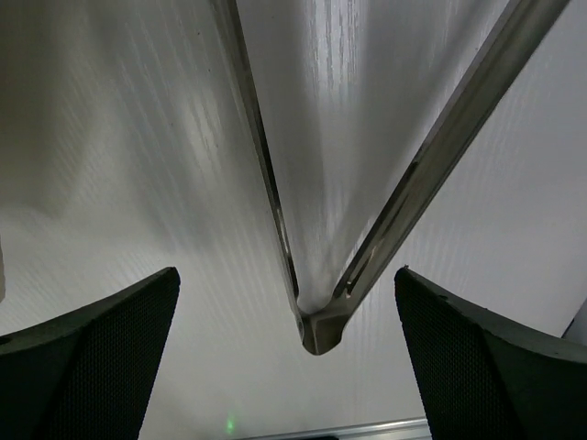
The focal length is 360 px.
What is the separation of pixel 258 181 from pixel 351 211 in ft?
0.13

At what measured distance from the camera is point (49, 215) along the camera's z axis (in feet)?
0.45

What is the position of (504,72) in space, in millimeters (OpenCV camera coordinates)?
(67, -47, 112)

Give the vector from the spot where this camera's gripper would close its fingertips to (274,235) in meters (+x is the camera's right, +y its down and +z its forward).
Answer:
(-0.004, -0.015, 0.003)

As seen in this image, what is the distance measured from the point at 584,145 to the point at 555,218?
0.122ft

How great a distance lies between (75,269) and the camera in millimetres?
156

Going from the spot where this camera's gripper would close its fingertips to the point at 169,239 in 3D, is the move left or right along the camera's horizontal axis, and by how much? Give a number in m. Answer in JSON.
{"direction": "left", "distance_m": 0.048}

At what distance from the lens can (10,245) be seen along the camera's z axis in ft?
0.47

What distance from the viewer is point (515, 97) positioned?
0.388 feet

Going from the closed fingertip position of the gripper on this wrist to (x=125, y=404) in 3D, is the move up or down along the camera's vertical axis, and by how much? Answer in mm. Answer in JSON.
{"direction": "down", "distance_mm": 31}

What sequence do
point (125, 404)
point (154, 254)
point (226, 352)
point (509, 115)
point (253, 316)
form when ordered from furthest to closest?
point (226, 352), point (253, 316), point (154, 254), point (509, 115), point (125, 404)

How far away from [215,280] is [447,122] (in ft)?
0.39

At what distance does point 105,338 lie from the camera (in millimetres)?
89

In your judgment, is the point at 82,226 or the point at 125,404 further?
the point at 82,226

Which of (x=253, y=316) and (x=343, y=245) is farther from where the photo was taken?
(x=253, y=316)

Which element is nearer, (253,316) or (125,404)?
(125,404)

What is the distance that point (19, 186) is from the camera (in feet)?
0.42

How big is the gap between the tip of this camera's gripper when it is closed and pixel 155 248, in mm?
56

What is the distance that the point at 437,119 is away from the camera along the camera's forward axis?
0.12 meters

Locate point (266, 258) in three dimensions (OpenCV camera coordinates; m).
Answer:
(-0.012, 0.016, 0.161)

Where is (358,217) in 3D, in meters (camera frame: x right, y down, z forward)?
(0.027, -0.002, 0.148)

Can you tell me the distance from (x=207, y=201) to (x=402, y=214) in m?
0.08

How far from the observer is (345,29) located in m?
0.10

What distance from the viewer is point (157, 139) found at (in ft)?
0.39

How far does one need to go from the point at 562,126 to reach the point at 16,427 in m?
0.17

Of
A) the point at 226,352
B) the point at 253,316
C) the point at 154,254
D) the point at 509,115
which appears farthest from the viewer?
the point at 226,352
